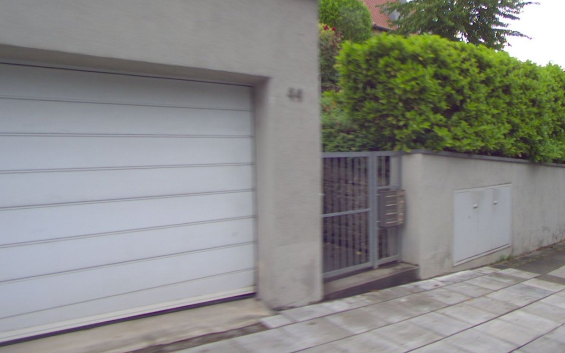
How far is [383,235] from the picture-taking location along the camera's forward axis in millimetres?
6075

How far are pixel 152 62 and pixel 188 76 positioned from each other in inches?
20.4

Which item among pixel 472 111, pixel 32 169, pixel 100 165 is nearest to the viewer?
pixel 32 169

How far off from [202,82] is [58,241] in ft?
5.93

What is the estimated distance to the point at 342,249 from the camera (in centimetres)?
681

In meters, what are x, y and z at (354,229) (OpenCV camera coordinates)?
(1.11, 0.78, 6.80)

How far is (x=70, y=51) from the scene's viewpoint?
11.4ft

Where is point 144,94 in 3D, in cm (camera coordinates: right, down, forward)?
(-120, -70, 414)

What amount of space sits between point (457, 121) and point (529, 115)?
7.31ft

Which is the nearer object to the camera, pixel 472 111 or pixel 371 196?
pixel 371 196

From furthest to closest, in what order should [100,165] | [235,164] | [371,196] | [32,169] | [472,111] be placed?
[472,111]
[371,196]
[235,164]
[100,165]
[32,169]

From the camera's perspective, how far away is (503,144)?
7006 mm

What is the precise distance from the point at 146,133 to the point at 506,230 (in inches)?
238

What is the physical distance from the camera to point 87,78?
12.8ft

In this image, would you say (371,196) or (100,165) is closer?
(100,165)

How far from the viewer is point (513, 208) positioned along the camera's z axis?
24.4 ft

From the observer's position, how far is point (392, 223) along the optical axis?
575 cm

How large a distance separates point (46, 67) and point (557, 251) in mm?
8670

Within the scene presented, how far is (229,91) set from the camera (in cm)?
459

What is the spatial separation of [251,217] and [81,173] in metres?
1.65

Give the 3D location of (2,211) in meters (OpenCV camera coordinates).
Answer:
(-2.07, 0.25, 3.60)

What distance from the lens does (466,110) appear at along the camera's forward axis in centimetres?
621
